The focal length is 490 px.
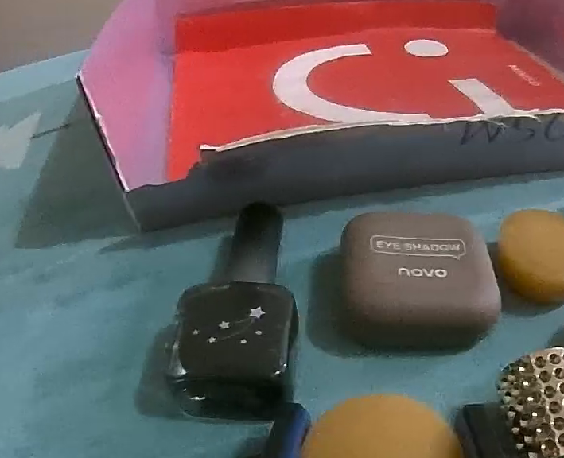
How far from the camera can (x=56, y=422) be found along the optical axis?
0.419 ft

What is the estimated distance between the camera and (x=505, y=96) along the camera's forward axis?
26.8 cm

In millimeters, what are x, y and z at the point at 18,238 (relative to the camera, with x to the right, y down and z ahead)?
(-119, 0, 198)

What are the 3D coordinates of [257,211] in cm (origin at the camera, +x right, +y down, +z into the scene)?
(-0.9, -0.6, 17.2)

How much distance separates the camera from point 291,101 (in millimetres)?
270

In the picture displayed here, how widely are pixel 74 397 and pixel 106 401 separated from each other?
0.01 m

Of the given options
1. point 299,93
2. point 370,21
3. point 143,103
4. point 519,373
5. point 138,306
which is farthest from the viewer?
point 370,21

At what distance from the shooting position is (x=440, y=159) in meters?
0.18

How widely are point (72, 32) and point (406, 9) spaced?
114.1 cm

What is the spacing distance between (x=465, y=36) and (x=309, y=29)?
121 mm

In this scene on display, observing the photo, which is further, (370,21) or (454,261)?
(370,21)

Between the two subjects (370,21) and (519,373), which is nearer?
(519,373)

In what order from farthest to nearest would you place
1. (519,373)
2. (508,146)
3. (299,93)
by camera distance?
(299,93), (508,146), (519,373)

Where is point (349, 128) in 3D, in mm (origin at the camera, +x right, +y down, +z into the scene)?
(22, -34, 160)

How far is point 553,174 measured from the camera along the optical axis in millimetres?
205

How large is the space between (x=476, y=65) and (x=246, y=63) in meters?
0.16

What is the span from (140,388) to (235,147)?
8.0 cm

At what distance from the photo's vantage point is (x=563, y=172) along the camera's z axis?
20.6cm

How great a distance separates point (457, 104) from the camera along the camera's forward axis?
10.29 inches

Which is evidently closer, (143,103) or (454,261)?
(454,261)

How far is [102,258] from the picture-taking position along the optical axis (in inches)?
7.14

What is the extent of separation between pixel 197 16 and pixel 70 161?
0.16m

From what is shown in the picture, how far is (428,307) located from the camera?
13.0 centimetres
